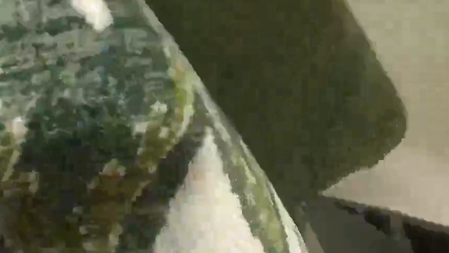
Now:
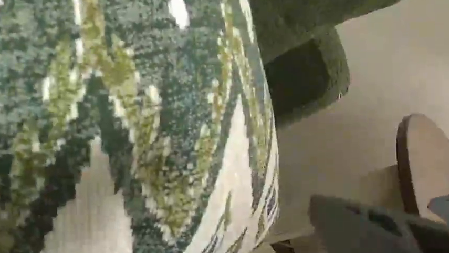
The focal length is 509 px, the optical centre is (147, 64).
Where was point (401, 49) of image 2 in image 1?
hidden
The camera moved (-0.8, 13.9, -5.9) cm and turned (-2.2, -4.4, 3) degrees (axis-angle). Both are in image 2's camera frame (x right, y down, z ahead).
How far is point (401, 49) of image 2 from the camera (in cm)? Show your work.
In image 1: hidden, so can't triangulate
Depth ≈ 135.4 cm
